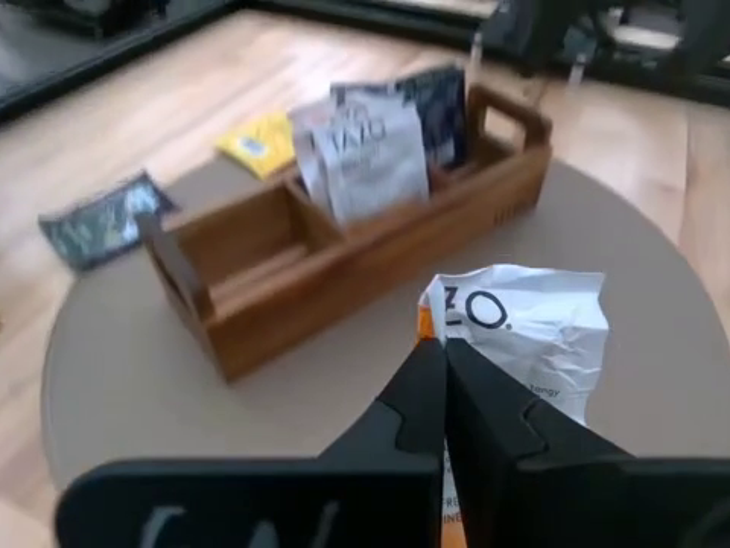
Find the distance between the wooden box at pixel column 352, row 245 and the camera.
247 millimetres

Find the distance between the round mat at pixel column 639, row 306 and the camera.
281 millimetres

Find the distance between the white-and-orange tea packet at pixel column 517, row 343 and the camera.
117 millimetres

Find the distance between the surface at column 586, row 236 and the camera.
323 millimetres

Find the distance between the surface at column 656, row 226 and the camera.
331 millimetres

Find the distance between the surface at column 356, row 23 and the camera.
582 millimetres

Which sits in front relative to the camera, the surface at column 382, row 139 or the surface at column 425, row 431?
the surface at column 425, row 431

